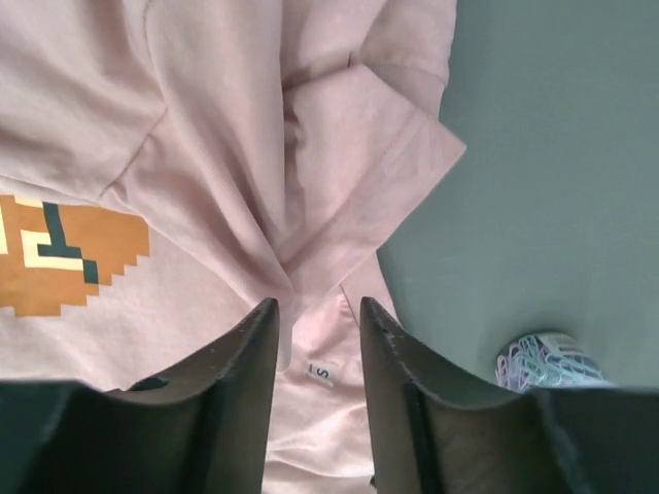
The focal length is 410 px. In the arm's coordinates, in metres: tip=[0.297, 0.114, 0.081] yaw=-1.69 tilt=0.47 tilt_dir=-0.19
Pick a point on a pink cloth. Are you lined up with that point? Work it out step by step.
Pink cloth: at (271, 134)
Going straight down, the gripper lands at: (316, 251)
Error right in the image ≈ -0.019 m
Error up in the image ≈ 0.057 m
Image right, in the arm's axes = (cos(yaw), sin(yaw)) = (cos(-1.69), sin(-1.69)) = (-0.119, -0.993)
Image up, in the arm's axes = (-sin(yaw), cos(yaw)) = (0.993, -0.119)
Move = error right * image right + error up * image up = -0.019 * (-0.119, -0.993) + 0.057 * (0.993, -0.119) = (0.059, 0.012) m
Target = tip + move = (0.297, 0.114) + (0.059, 0.012) = (0.356, 0.126) m
Distance to move = sqrt(0.059^2 + 0.012^2) = 0.060 m
Lined up (within 0.02 m)? 0.060 >= 0.02, so no
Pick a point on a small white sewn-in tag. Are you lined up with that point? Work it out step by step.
Small white sewn-in tag: at (321, 371)
Going straight down, the gripper lands at: (316, 251)
Error right in the image ≈ 0.003 m
Error up in the image ≈ -0.082 m
Image right, in the arm's axes = (cos(yaw), sin(yaw)) = (cos(-1.69), sin(-1.69)) = (-0.119, -0.993)
Image up, in the arm's axes = (-sin(yaw), cos(yaw)) = (0.993, -0.119)
Move = error right * image right + error up * image up = 0.003 * (-0.119, -0.993) + (-0.082) * (0.993, -0.119) = (-0.082, 0.007) m
Target = tip + move = (0.297, 0.114) + (-0.082, 0.007) = (0.215, 0.121) m
Distance to move = sqrt((-0.082)^2 + 0.007^2) = 0.082 m
Lined up (within 0.02 m)? 0.082 >= 0.02, so no
